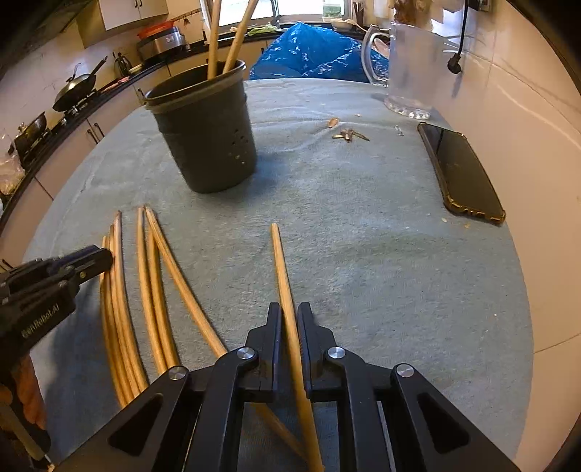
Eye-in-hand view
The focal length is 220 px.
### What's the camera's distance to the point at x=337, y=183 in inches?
roughly 7.0 inches

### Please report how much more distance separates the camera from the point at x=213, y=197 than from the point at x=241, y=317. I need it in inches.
roughly 2.1 inches

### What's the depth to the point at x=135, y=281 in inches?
roughly 5.7 inches

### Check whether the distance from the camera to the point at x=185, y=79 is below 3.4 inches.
nope

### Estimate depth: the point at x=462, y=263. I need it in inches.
roughly 5.2 inches

